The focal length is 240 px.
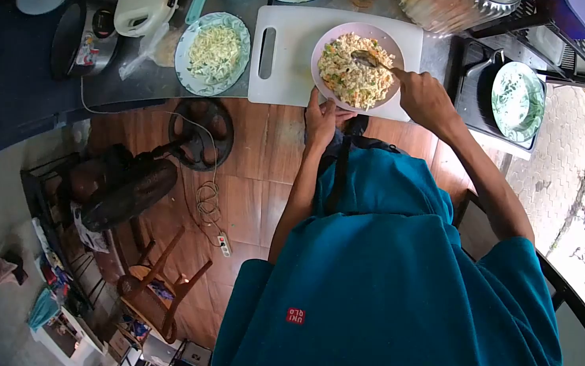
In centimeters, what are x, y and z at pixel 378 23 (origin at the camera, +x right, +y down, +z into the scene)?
(18.7, -37.2, 44.8)

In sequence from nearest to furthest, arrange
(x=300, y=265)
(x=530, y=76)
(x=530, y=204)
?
1. (x=300, y=265)
2. (x=530, y=76)
3. (x=530, y=204)

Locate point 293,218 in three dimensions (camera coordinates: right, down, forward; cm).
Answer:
(0.2, 6.3, 42.7)

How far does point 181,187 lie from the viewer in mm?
1631

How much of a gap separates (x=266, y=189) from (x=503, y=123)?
130.6cm

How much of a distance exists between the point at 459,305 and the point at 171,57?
0.750m

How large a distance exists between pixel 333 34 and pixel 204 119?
1.137 meters

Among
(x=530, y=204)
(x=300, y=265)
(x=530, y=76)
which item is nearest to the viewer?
(x=300, y=265)

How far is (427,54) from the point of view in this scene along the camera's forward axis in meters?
0.459

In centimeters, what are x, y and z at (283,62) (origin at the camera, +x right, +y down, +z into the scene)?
(-2.9, -28.2, 52.3)

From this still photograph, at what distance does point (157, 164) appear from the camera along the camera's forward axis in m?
0.906

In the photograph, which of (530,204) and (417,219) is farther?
(530,204)

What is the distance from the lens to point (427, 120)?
0.970 feet

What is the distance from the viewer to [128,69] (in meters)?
0.465

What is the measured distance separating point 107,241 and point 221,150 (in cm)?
124.8

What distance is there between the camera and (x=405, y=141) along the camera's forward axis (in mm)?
1264

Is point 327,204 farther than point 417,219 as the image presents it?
Yes

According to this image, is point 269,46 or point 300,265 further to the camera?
point 269,46

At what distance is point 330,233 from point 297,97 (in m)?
0.339

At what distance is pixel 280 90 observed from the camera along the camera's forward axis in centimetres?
54.7

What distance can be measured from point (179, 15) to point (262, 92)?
0.387m

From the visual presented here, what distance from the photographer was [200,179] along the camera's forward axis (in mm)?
1584

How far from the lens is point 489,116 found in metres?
0.435
